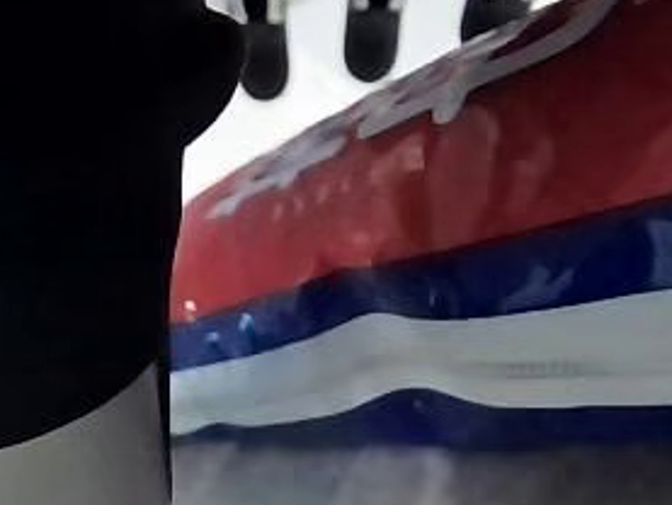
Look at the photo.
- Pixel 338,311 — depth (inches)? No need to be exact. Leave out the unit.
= 5
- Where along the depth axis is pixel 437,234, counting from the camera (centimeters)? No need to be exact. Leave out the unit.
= 11
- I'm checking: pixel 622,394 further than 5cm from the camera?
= Yes
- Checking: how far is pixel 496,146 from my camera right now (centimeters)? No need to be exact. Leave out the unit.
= 10
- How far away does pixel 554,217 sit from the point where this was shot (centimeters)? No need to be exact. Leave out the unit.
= 9
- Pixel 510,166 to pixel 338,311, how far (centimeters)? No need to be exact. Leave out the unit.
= 4
